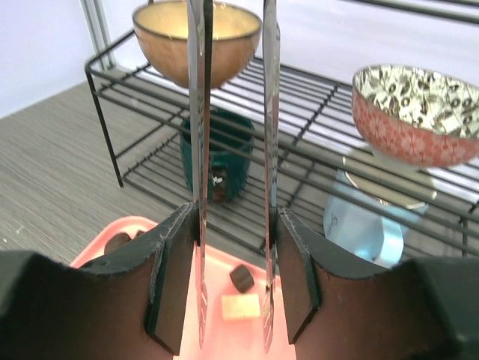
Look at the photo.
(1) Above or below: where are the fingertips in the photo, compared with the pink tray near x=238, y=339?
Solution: In the photo, the fingertips are above the pink tray near x=238, y=339.
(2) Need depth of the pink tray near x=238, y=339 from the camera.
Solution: In camera coordinates, the pink tray has a depth of 272 millimeters.
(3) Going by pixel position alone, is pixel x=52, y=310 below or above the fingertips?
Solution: Pixel x=52, y=310 appears below the fingertips in the image.
